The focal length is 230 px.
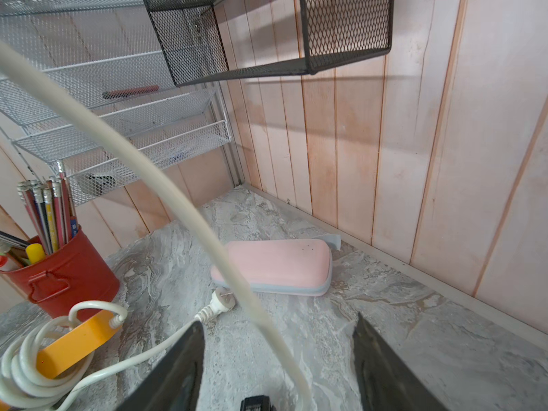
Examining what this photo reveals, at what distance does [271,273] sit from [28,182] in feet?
1.16

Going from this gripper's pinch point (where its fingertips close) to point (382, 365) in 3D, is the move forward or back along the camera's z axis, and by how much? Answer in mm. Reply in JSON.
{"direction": "back", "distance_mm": 27}

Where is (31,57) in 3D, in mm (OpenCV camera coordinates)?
(-397, -227, 385)

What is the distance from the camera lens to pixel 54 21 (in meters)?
0.39

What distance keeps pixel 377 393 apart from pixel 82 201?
0.47 meters

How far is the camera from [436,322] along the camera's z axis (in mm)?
249

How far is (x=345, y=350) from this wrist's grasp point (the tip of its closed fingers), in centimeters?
19.6

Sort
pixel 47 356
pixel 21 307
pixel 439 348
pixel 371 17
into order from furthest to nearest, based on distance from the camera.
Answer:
1. pixel 21 307
2. pixel 47 356
3. pixel 439 348
4. pixel 371 17

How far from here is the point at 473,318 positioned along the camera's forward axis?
24.4cm

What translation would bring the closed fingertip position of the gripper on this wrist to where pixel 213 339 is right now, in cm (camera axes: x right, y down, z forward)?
(-7.9, 10.7, 19.6)

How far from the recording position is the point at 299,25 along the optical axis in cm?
33.4

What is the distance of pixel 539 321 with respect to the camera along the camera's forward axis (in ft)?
0.78

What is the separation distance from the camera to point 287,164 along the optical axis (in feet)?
1.60

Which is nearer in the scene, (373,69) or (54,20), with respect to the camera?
(373,69)

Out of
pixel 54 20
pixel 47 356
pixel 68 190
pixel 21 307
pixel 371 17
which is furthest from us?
pixel 21 307

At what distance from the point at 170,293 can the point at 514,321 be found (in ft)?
1.46

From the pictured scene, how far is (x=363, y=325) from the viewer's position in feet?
0.28

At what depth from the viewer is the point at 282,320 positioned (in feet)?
0.96

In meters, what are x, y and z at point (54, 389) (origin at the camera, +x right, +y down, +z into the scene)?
(-0.226, 0.178, 0.246)

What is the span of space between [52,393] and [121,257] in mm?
256

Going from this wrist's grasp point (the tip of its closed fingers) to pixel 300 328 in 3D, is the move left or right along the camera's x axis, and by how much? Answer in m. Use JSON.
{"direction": "right", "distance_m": 0.029}

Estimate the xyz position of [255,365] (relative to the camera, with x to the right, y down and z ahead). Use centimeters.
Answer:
(-2.0, 16.6, 25.7)

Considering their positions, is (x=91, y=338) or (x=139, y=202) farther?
(x=139, y=202)

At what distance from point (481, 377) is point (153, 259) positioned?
1.600ft

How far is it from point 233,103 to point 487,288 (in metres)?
0.57

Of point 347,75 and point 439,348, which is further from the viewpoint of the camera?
point 347,75

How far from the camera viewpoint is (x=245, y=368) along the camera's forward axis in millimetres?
256
